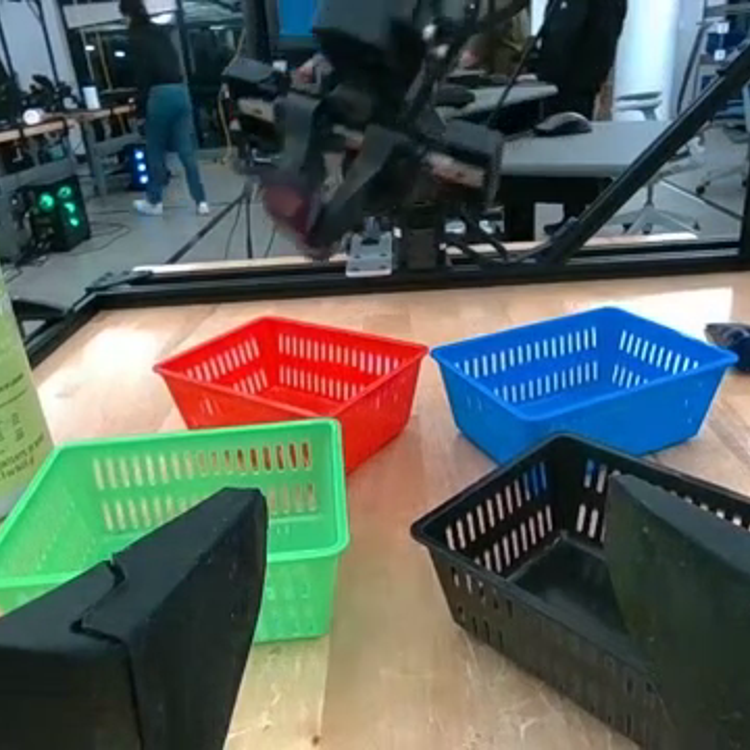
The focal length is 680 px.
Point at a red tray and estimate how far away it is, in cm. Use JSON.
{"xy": [282, 371], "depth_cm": 54.8}
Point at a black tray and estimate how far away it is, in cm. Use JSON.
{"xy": [513, 538], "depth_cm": 33.6}
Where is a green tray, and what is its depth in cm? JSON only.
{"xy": [115, 486], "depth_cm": 37.7}
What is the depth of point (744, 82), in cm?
71.7
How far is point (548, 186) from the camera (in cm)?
127.9
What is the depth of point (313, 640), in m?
0.309
